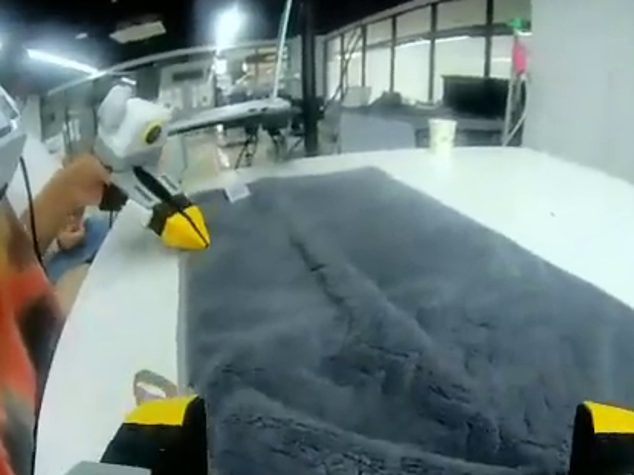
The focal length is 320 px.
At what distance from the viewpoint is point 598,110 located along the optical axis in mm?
1650

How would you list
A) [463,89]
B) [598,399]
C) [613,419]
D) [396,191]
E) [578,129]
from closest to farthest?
[613,419], [598,399], [396,191], [578,129], [463,89]

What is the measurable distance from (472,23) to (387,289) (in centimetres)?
435.0

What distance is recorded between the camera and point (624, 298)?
0.617 ft

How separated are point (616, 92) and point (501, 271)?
2.625 m

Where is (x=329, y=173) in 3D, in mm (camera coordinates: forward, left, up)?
(552, -19, 111)

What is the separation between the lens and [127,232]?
0.404 metres

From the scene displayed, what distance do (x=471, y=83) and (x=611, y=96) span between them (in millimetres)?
1839

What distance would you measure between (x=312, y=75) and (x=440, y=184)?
0.436 m

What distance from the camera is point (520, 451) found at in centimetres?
10.2

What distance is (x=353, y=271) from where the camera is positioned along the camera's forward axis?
0.264 meters

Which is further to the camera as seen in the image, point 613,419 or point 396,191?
point 396,191

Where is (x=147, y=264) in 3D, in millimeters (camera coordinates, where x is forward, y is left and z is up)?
(314, 184, -26)

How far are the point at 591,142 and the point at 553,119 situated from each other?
38.7 cm

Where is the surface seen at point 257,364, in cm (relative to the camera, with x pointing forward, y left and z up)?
(17.7, 3.7, -7.2)

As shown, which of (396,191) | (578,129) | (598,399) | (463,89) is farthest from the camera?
(463,89)

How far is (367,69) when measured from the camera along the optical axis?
532.8cm

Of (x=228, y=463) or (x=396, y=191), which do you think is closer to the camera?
(x=228, y=463)

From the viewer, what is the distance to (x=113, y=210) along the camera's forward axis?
0.361m

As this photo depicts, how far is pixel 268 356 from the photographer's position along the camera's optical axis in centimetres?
18.3

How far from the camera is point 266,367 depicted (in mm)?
175

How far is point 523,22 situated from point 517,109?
4.816 ft

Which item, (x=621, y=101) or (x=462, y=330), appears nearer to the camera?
(x=462, y=330)
